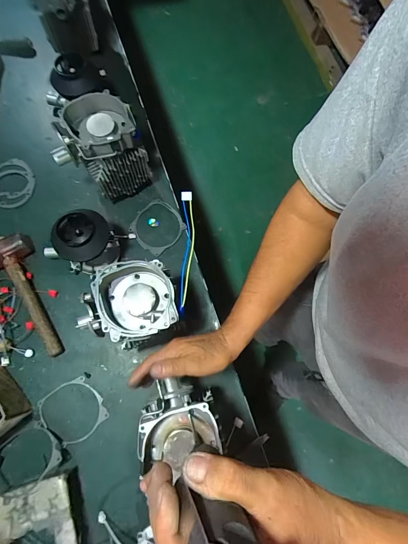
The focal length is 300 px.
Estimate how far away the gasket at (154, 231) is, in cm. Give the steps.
Edges: (139, 243), (177, 210)
Physical span ≈ 11.9 cm
Span in pixels = sqrt((177 - 139)^2 + (243 - 210)^2) = 50 px
Distance from the camera = focal length * physical span / span in pixels = 300 * 11.9 / 50 = 71.4 cm
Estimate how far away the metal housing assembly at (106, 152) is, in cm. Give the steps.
Edges: (106, 90), (106, 198)
Physical span ≈ 23.2 cm
Span in pixels = 198 - 90 = 108 px
Distance from the camera = focal length * physical span / span in pixels = 300 * 23.2 / 108 = 64.4 cm
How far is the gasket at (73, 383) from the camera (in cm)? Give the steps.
Edges: (44, 429), (97, 391)
Physical span ≈ 12.9 cm
Span in pixels = sqrt((97 - 44)^2 + (429 - 391)^2) = 65 px
Distance from the camera = focal length * physical span / span in pixels = 300 * 12.9 / 65 = 59.5 cm
